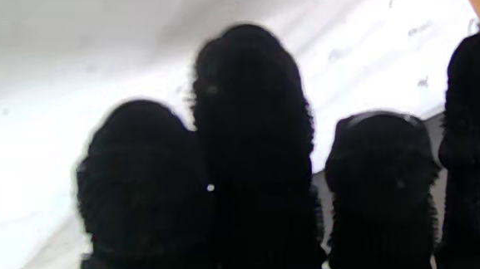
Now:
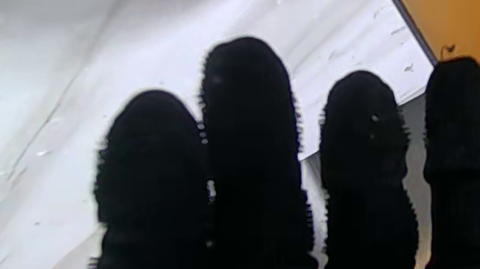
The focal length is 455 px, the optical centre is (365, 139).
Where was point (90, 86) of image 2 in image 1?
out of view
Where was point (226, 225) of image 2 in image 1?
on the gripper
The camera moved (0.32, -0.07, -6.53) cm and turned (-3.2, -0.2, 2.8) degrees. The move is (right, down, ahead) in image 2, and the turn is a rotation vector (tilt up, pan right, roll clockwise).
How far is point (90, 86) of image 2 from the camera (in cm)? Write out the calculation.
In image 1: out of view, so can't triangulate
Estimated depth ≈ 19.4 cm
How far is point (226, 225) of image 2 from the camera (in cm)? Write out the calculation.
In image 1: it moves with the camera, so can't triangulate
Estimated depth ≈ 8.7 cm
